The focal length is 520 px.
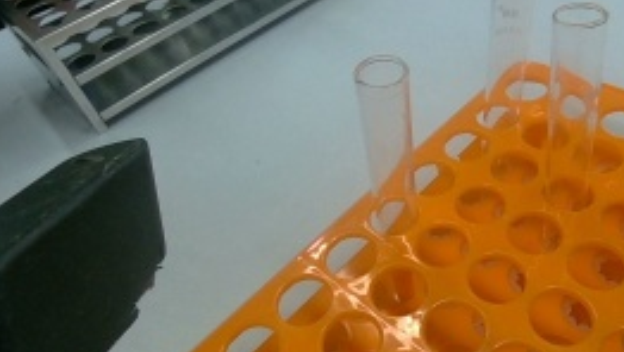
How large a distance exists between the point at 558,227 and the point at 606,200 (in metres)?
0.020

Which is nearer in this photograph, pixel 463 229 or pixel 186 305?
pixel 463 229

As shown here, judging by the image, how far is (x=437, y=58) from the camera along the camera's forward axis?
33.5cm

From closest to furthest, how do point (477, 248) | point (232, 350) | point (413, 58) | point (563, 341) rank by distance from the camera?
point (563, 341) → point (477, 248) → point (232, 350) → point (413, 58)

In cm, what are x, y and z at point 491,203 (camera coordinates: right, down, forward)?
(6.7, 1.0, 18.6)

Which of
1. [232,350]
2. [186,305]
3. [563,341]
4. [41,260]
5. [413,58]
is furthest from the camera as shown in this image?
[413,58]

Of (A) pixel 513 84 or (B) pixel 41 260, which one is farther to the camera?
(A) pixel 513 84

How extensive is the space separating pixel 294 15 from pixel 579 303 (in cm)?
33.2

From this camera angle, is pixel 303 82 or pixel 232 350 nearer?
pixel 232 350

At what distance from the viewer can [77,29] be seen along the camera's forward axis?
32.6 cm

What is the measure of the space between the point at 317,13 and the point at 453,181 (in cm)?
26.0

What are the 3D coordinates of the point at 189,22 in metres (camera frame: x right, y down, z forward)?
(-0.083, -0.106, 0.367)

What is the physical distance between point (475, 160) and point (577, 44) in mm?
71

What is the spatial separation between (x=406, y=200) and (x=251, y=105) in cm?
19.5

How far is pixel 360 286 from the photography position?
17.2 centimetres

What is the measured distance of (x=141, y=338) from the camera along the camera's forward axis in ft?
0.794

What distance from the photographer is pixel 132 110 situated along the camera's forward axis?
375mm

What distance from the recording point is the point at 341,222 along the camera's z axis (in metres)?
0.194

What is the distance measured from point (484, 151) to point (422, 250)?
5.5 centimetres

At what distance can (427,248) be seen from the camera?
0.586ft

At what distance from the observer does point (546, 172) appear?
17.7 centimetres

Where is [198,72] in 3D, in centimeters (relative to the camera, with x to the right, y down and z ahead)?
(-8.1, -7.6, 39.0)

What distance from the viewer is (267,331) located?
0.185 meters
